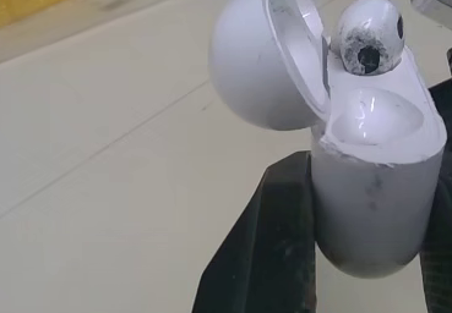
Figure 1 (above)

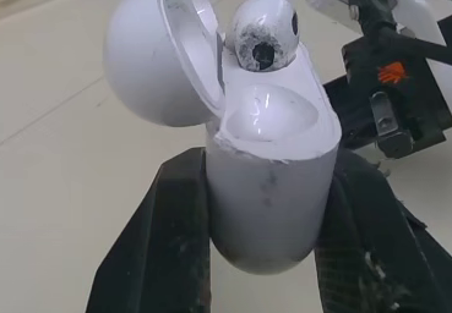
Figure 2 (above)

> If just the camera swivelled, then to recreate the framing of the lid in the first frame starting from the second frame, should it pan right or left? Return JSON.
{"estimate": "left"}
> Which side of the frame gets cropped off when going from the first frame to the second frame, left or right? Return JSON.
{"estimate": "left"}
